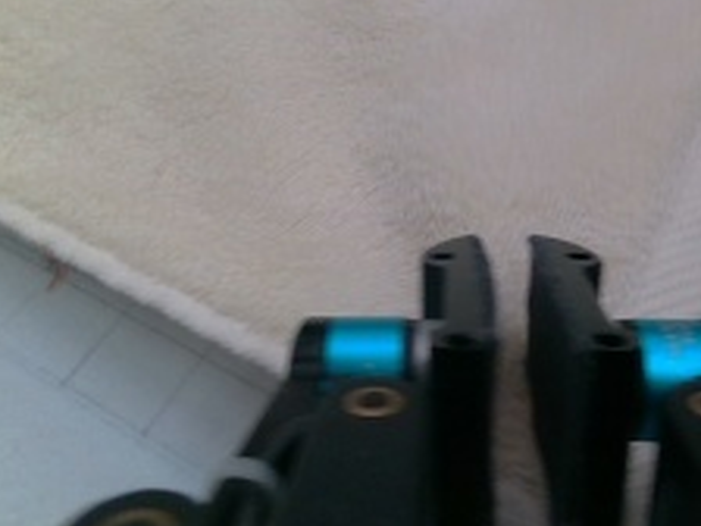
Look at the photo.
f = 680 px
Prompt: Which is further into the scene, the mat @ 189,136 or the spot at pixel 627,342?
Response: The more distant is the mat @ 189,136.

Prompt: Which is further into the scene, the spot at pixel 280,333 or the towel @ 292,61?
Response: The more distant is the towel @ 292,61.

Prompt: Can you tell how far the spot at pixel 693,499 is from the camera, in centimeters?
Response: It's roughly 5.9 centimeters from the lens.

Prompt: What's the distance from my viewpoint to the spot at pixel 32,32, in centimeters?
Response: I'd estimate 21.2 centimeters.

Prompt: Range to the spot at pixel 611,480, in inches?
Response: I'd estimate 3.1 inches.

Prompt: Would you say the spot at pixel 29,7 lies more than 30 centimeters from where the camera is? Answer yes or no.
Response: no

